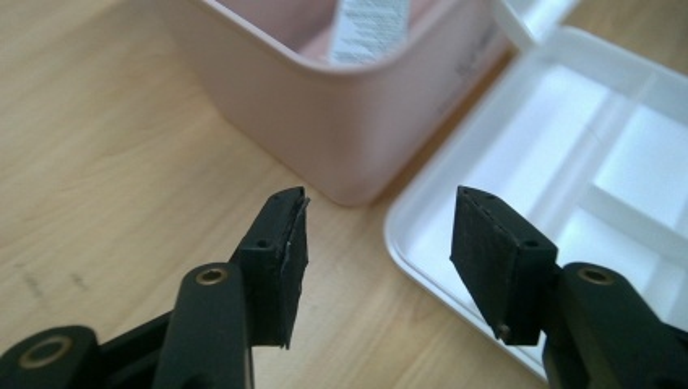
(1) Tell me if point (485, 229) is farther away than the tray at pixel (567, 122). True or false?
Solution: false
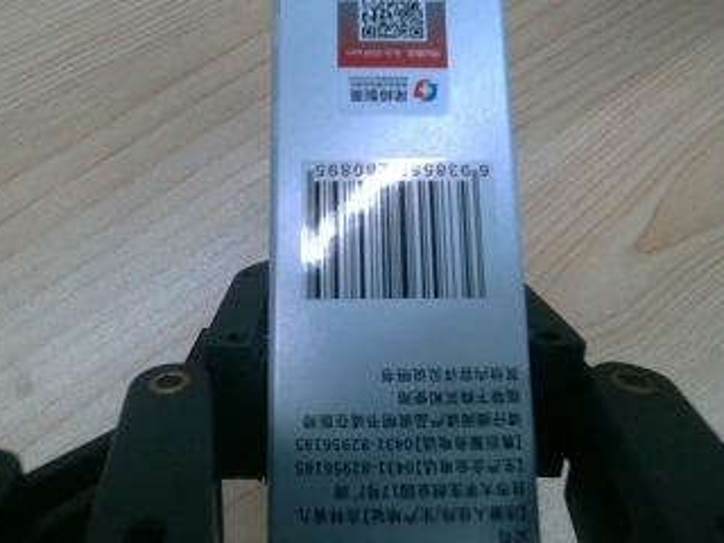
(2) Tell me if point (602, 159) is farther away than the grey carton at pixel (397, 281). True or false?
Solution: true
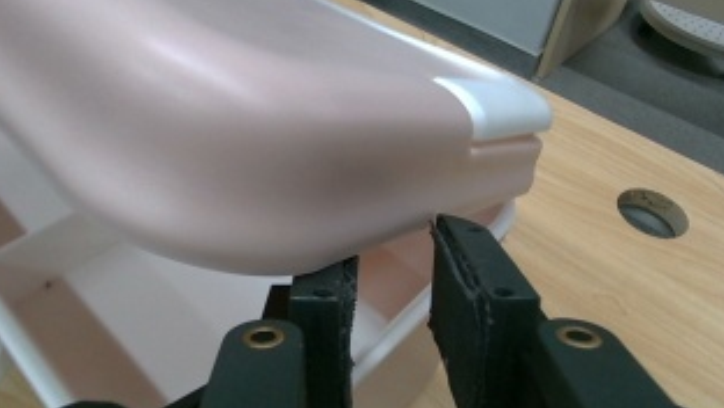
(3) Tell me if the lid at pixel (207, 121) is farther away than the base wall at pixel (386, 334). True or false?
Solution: false
